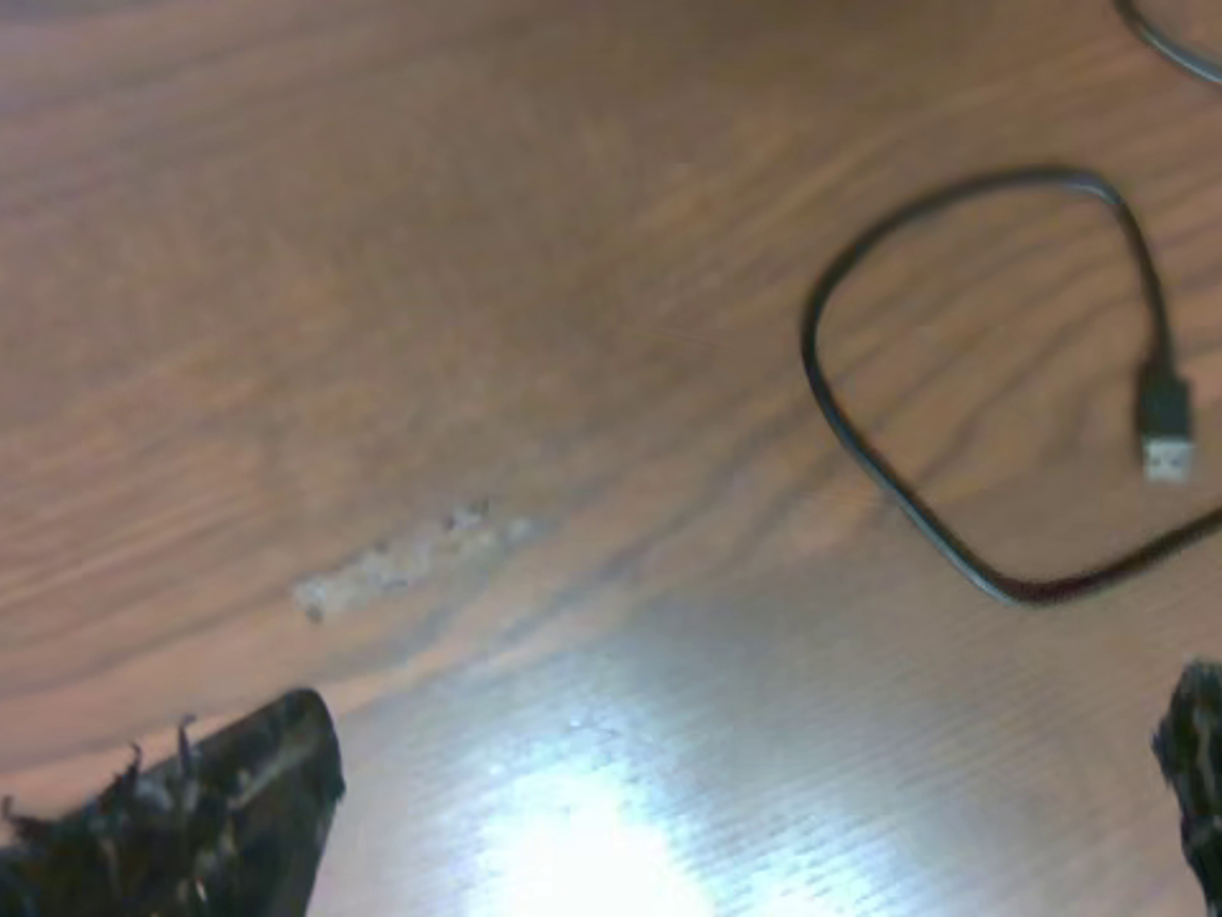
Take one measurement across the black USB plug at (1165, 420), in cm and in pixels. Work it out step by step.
Physical span ≈ 3.9 cm
Edges: (1165, 365), (1165, 482)
Apparent span = 482 - 365 = 117 px
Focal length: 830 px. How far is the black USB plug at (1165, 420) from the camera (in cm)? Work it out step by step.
Depth = focal length * physical span / apparent span = 830 * 3.9 / 117 = 27.7 cm
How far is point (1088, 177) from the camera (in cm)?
26.9
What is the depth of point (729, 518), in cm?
27.6
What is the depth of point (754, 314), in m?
0.27
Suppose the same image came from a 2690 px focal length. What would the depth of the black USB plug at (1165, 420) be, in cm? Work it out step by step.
Depth = focal length * physical span / apparent span = 2690 * 3.9 / 117 = 89.7 cm
